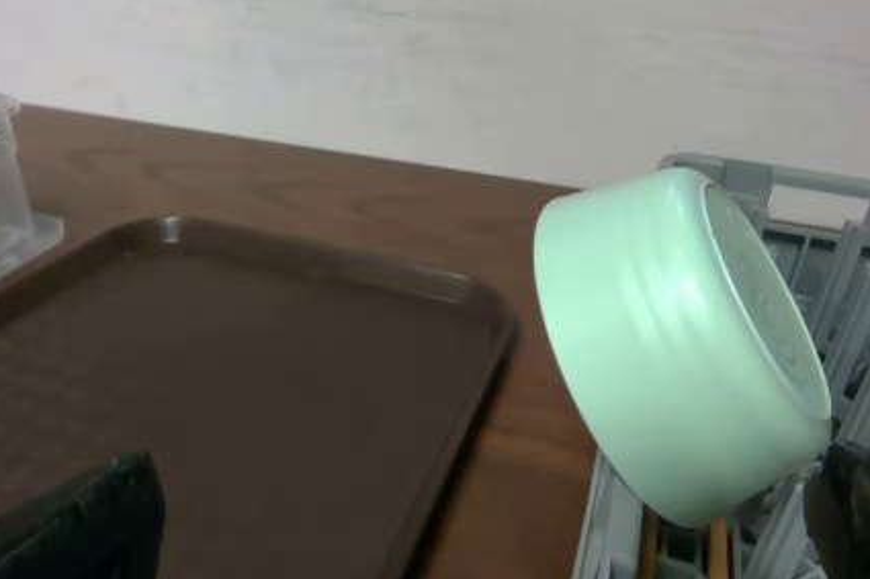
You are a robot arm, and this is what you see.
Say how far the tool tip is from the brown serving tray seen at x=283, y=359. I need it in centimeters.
30.4cm
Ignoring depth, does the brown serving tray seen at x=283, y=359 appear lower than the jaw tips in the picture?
no
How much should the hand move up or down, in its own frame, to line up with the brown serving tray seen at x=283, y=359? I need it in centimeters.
13.7cm down
